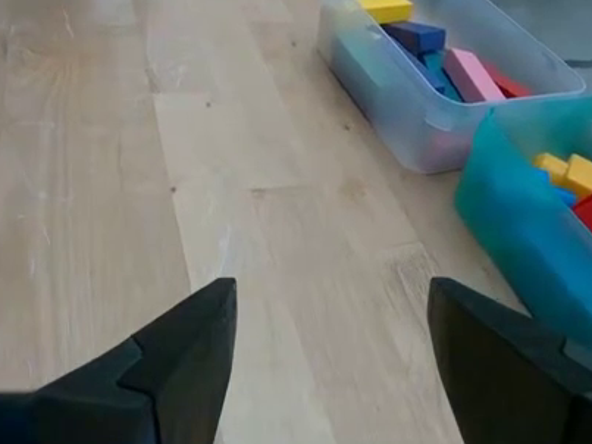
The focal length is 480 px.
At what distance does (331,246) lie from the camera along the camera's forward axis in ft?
0.906

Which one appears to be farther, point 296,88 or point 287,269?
point 296,88

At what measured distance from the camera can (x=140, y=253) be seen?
0.248 meters

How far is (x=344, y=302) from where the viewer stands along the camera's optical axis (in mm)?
254

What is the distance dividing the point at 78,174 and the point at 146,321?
0.343 feet

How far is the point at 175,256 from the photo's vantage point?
251mm

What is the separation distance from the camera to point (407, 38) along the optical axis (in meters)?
0.372

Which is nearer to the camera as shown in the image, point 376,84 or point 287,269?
point 287,269

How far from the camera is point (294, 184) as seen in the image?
30.1 cm

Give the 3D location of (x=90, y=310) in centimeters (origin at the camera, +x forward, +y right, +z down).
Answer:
(22.3, -9.7, 4.2)

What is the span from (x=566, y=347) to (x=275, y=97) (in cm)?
30.9

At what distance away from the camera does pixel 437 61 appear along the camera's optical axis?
369 mm

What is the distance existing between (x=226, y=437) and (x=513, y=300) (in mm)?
177

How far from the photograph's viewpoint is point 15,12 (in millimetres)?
361

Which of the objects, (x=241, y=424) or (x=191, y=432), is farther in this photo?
(x=241, y=424)

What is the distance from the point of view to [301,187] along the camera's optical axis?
30.1 cm

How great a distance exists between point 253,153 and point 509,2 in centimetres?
296.3

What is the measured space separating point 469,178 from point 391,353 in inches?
4.87

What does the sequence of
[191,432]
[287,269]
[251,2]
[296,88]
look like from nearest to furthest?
[191,432]
[287,269]
[296,88]
[251,2]

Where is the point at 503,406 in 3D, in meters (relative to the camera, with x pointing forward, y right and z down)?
(0.077, 0.033, 0.029)

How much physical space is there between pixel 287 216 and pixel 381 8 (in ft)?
0.692

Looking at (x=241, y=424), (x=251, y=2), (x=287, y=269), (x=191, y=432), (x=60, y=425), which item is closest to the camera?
(x=60, y=425)

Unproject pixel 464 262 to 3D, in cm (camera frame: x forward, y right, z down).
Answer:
(28.8, 10.1, 2.4)
